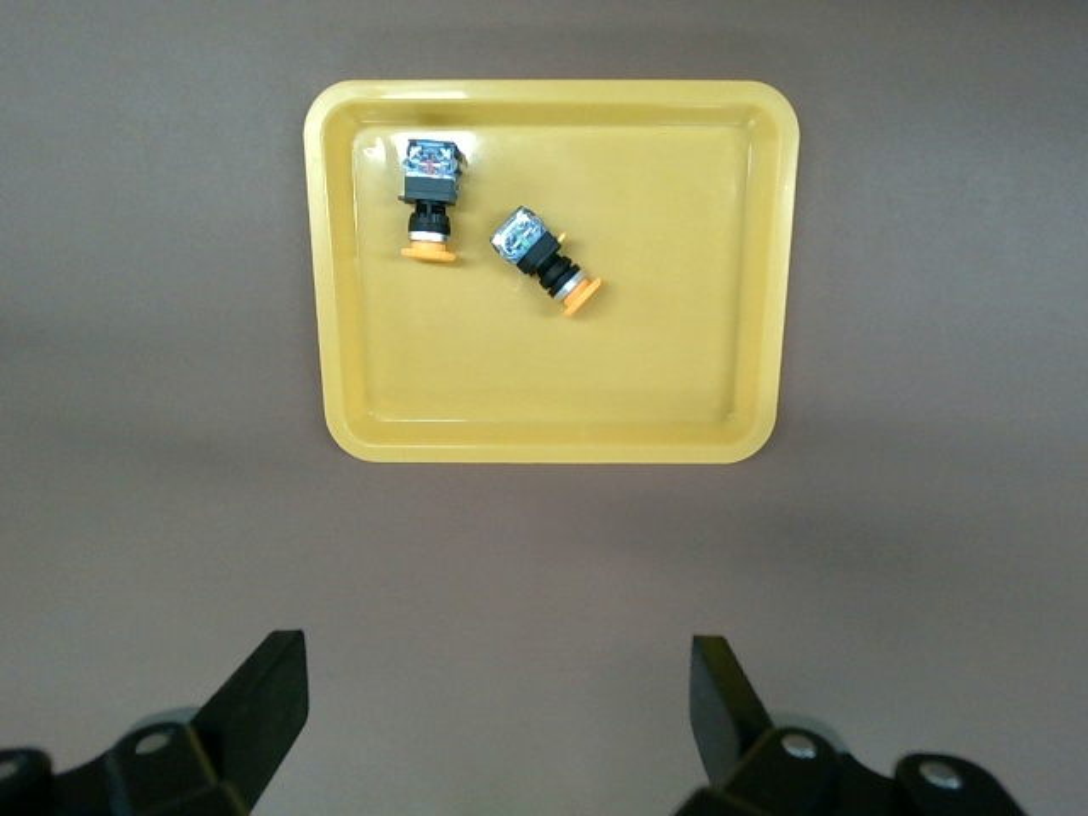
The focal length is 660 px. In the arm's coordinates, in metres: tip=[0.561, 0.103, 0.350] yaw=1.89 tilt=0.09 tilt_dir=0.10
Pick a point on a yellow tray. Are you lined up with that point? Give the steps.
Yellow tray: pixel (544, 374)
Going straight down, the gripper lands at: (539, 393)
Gap right in the picture ≈ 0.005 m
Gap up in the picture ≈ 0.014 m
Picture right, in the arm's axes = (cos(yaw), sin(yaw)) = (cos(1.89), sin(1.89)) = (-0.314, 0.949)
Picture up, in the arm's axes = (-sin(yaw), cos(yaw)) = (-0.949, -0.314)
Move = gap right × picture right + gap up × picture up = 0.005 × (-0.314, 0.949) + 0.014 × (-0.949, -0.314) = (-0.015, 0.000) m
Goal = tip + move = (0.561, 0.103) + (-0.015, 0.000) = (0.546, 0.103) m
Length of the move = √((-0.015)² + 0.000²) = 0.015 m
Lined up (within 0.02 m)? 0.015 < 0.02, so yes
